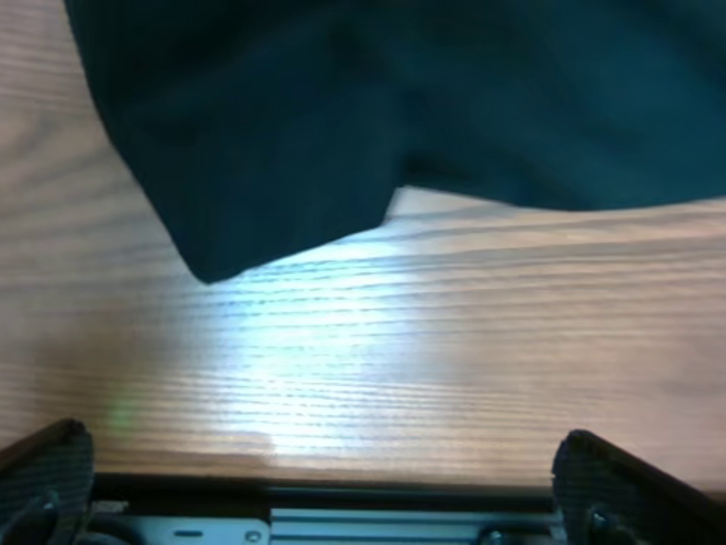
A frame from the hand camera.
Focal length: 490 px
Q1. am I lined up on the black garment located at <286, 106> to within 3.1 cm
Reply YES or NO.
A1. NO

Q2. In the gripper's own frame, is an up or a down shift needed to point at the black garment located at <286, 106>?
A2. For pointing at the black garment located at <286, 106>, the required vertical shift in the gripper's frame is up.

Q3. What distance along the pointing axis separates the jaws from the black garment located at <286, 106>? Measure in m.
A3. The black garment located at <286, 106> is 0.101 m ahead.

